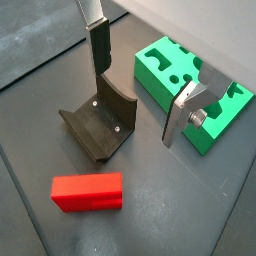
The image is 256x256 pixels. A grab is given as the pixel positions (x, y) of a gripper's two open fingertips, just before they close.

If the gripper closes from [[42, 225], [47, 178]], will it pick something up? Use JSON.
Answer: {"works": false, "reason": "misses"}

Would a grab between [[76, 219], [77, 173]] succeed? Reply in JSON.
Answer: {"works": true}

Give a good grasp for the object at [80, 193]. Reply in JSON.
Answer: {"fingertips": [[88, 219], [90, 171]]}

